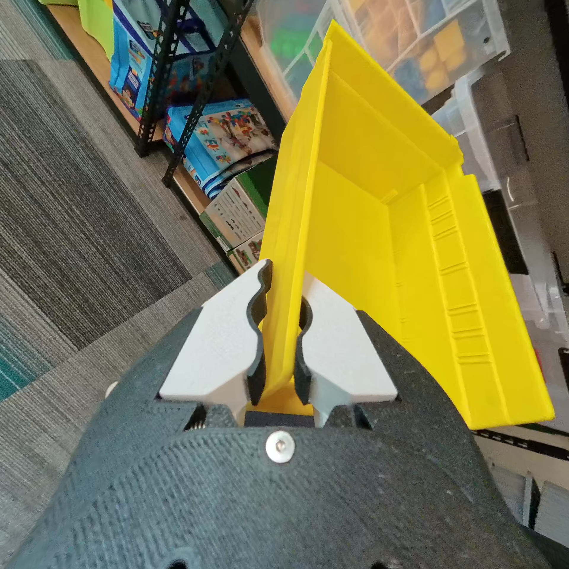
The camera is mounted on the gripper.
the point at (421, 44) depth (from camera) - 39.0cm
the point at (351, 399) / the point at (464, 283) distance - 23.4cm
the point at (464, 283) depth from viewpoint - 23.3cm
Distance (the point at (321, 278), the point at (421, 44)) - 46.1cm
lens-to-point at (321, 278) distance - 22.6cm
